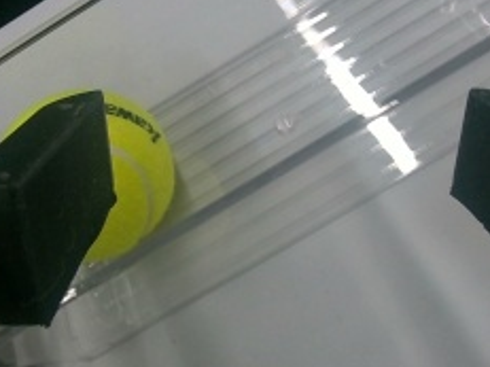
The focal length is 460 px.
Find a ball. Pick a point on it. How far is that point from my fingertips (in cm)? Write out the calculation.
Where the fingertips would meet: at (288, 153), depth ≈ 11.2 cm
Ball: at (138, 143), depth ≈ 17.1 cm
Forward = object depth - fingertip depth = 17.1 - 11.2 = 5.9 cm
Right of the fingertips ≈ -5.1 cm
Down from the fingertips ≈ 0.0 cm
Distance = sqrt(forward^2 + right^2 + down^2) = sqrt(5.9^2 + (-5.1)^2 + 0.0^2) = 7.8 cm
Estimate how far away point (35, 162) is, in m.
0.07
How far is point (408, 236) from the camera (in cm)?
17.7
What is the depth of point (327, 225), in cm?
18.7
